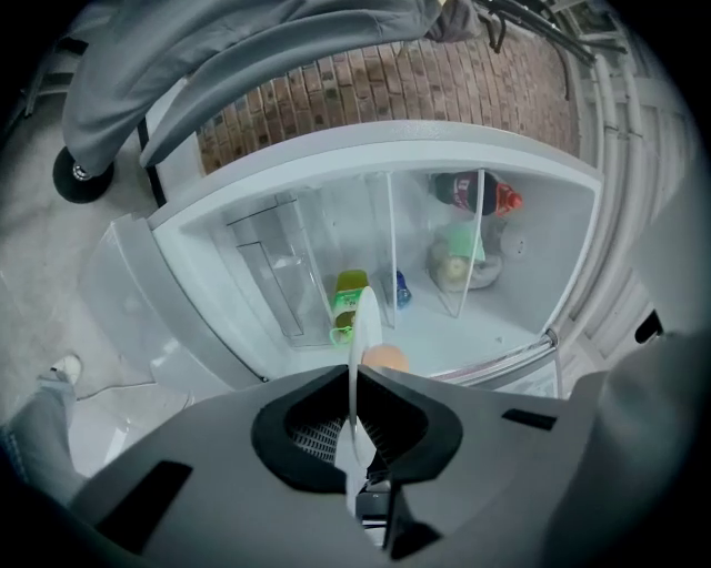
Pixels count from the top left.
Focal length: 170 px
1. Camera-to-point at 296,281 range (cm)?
35.5
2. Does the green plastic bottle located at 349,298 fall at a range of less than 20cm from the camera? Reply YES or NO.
NO
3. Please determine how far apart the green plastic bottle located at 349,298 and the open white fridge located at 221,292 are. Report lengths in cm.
31.0
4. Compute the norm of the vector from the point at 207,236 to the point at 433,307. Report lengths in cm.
60.5
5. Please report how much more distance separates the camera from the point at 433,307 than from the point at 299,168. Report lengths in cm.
38.2
